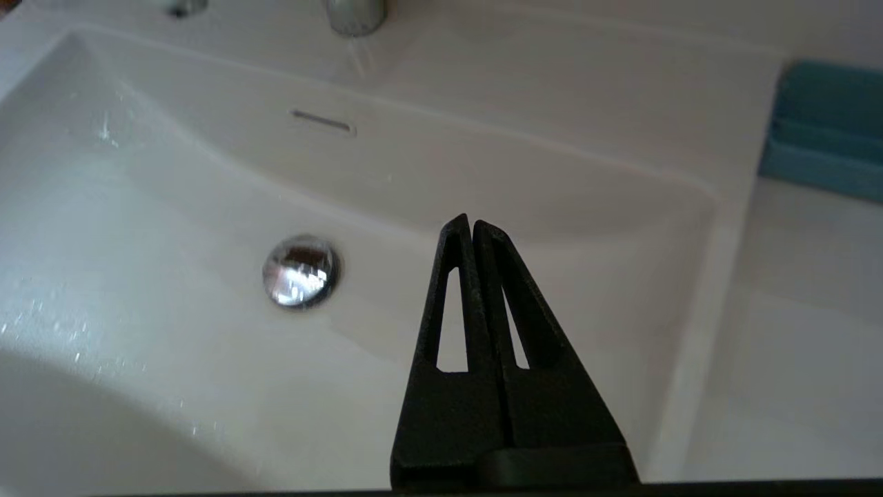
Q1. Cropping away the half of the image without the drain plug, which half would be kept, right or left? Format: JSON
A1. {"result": "left"}

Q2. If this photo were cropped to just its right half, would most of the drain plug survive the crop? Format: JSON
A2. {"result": "no"}

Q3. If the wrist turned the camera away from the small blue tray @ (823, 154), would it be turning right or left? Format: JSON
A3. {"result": "left"}

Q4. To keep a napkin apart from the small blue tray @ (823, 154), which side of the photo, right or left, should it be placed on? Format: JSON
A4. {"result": "left"}

